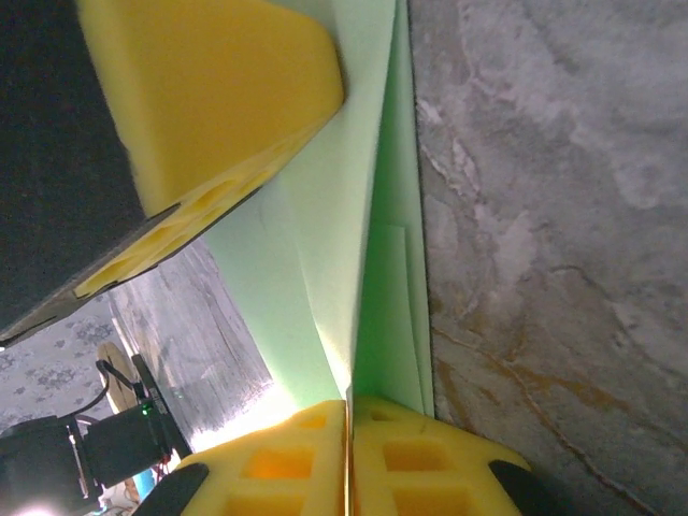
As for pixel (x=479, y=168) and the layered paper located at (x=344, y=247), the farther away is the layered paper located at (x=344, y=247).
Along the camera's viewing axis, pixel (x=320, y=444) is 0.070 meters out.
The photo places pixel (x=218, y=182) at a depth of 0.064 meters.
